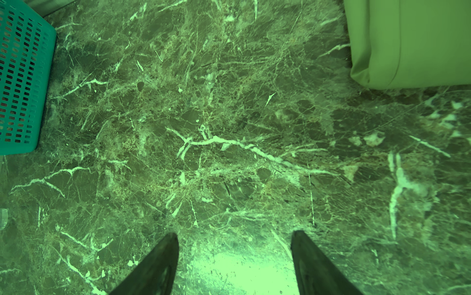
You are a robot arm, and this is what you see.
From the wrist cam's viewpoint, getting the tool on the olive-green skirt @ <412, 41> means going up.
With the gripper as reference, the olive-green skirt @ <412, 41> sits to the right.
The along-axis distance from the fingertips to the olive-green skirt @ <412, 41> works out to 82 mm.
